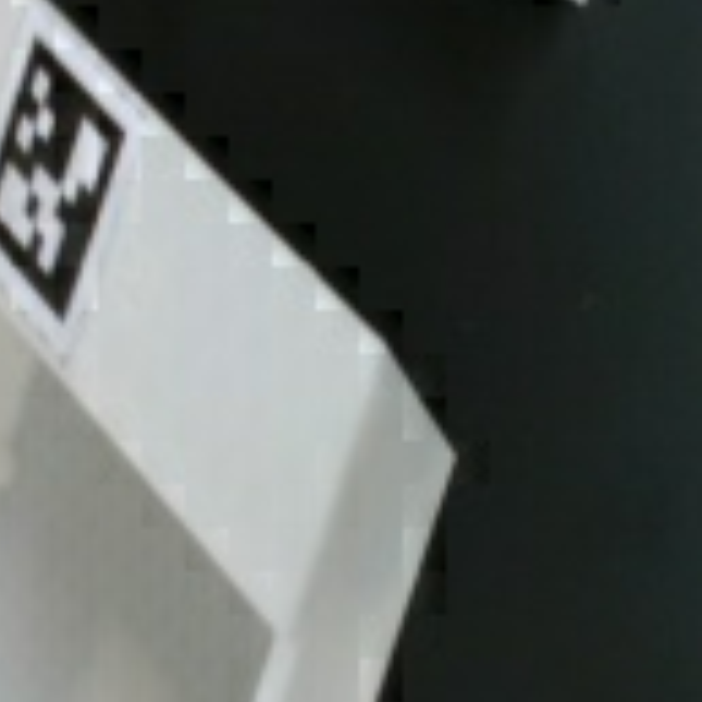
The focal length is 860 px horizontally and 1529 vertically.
the point at (552,356) distance from viewpoint = 8 in
viewer distance to the point at (68,193) = 5 in
the point at (378,220) camera depth = 9 in
